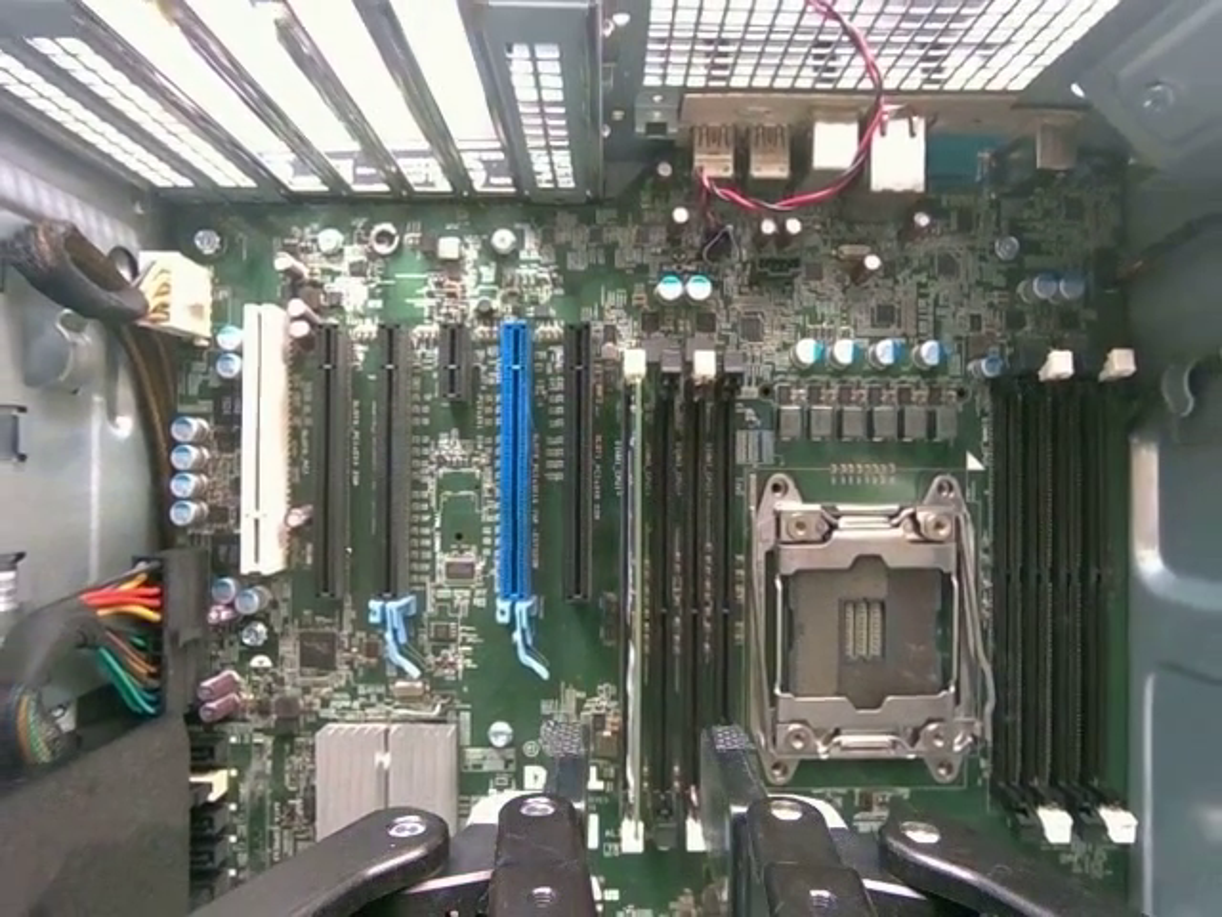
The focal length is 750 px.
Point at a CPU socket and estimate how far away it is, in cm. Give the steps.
Position in the image: (860, 667)
Endpoints: (863, 505), (863, 757)
Size in pixels = 757 − 505 = 252 px
True size ≈ 8.4 cm
Distance from the camera = focal length × true size / size in pixels = 750 × 8.4 / 252 = 25.0 cm
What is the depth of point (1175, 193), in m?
0.232
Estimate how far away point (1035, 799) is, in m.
0.246
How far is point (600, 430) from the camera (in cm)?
25.6
